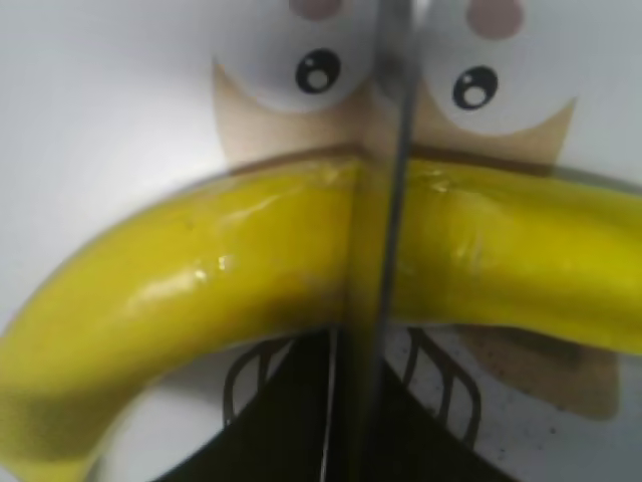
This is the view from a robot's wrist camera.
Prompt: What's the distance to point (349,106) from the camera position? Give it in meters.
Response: 0.106 m

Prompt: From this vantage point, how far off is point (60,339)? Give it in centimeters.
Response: 9.1 cm

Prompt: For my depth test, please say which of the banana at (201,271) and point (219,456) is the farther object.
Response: the banana at (201,271)

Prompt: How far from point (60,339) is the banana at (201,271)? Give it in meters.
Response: 0.029 m

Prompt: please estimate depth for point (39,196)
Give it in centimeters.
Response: 11.2 cm

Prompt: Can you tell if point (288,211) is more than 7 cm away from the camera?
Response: yes

